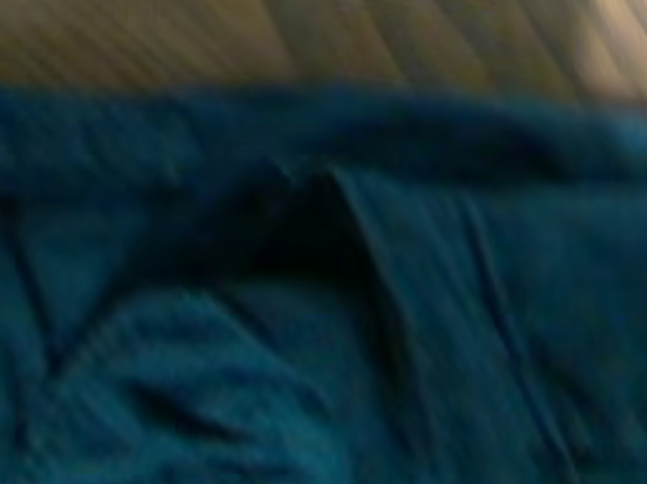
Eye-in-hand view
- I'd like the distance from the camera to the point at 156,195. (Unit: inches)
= 5.5
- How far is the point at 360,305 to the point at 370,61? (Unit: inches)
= 1.8
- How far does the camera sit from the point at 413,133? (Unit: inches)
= 6.4
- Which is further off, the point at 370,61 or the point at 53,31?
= point at 370,61
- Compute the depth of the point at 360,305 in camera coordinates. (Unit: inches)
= 6.4
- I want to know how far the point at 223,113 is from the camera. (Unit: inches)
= 5.6
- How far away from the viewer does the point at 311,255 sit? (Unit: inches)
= 6.1
